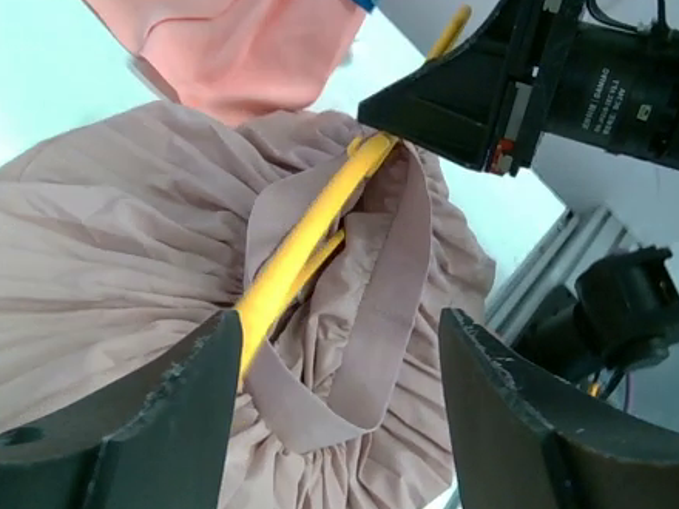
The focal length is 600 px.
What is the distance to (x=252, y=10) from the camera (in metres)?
0.521

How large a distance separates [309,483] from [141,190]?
213mm

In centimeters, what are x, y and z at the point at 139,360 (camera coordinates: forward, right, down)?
(32.2, -10.8, 5.7)

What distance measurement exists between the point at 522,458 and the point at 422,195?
1.069 ft

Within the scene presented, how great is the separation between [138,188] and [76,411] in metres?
0.318

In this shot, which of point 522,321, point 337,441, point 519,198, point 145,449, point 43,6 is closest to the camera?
point 145,449

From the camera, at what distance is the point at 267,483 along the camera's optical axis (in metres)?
0.332

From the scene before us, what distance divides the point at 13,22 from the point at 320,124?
0.252 metres

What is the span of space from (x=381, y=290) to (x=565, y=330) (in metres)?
0.212

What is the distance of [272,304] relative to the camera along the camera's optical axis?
0.210 meters

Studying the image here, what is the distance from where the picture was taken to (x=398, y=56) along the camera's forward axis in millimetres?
731

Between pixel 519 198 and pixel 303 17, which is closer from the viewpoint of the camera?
pixel 303 17

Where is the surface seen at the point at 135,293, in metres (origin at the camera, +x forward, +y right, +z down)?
(0.332, -0.114, 0.021)

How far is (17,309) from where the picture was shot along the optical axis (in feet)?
1.017

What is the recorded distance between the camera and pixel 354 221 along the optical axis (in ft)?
1.331

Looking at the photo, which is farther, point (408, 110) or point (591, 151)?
point (591, 151)

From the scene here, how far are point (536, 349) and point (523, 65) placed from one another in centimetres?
35.2

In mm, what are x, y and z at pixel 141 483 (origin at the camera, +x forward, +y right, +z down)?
(77, -26, 29)

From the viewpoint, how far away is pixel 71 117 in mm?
443

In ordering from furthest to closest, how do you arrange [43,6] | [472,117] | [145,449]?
[43,6]
[472,117]
[145,449]

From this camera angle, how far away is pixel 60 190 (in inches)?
14.20

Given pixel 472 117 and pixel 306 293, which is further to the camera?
pixel 306 293

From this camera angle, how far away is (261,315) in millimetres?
205
